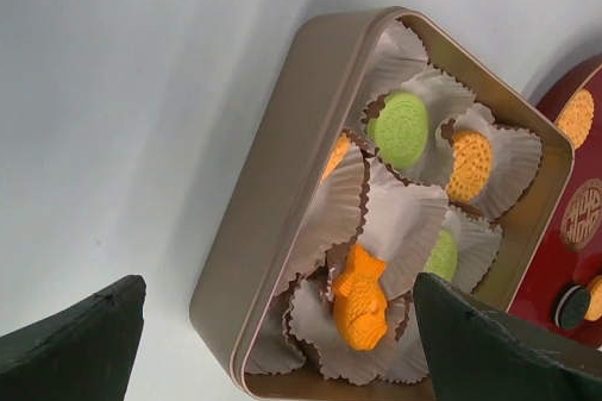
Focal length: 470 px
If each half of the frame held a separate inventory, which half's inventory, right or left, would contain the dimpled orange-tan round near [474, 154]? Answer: right
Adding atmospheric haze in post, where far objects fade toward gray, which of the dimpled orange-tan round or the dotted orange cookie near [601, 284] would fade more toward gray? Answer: the dotted orange cookie
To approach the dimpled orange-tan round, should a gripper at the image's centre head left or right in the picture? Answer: right
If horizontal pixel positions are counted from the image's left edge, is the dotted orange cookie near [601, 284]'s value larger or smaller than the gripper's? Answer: larger
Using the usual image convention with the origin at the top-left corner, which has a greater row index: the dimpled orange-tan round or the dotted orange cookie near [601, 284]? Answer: the dotted orange cookie
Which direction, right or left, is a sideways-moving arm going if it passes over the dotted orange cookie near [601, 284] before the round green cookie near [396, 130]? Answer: left
